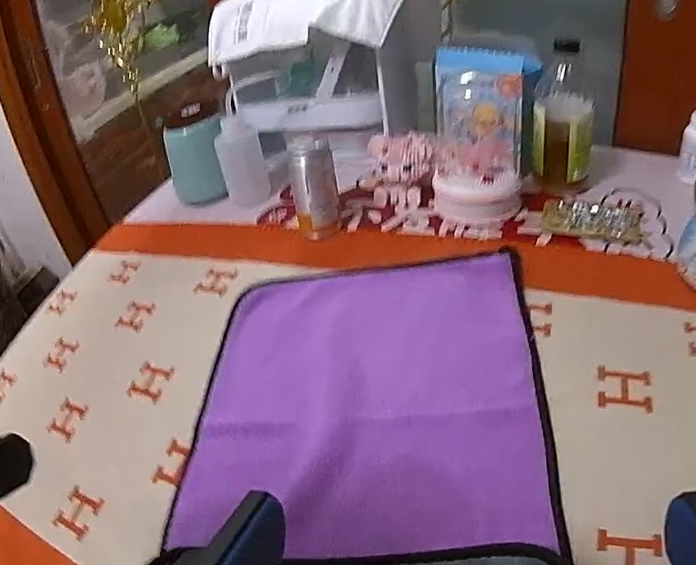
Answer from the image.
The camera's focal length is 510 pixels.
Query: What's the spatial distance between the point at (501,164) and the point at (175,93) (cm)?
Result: 85.2
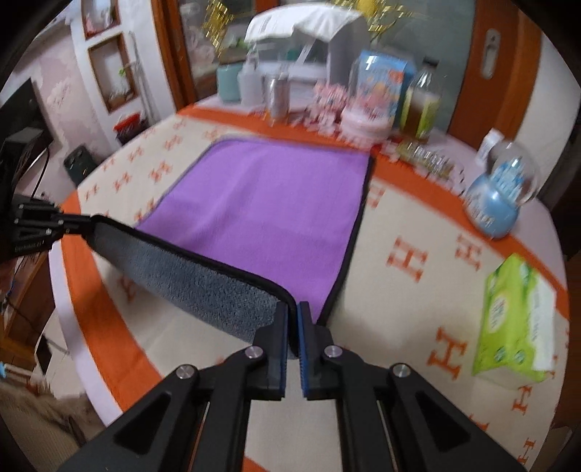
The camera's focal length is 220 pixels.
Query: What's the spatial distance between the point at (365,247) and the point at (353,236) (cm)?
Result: 1.9
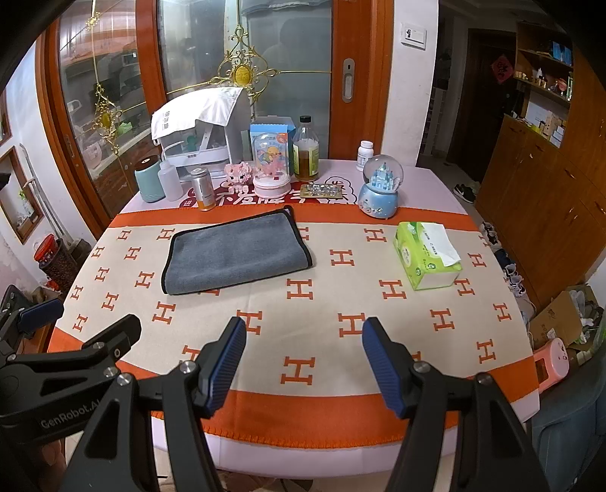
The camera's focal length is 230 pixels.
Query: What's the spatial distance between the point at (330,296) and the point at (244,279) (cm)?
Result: 16.0
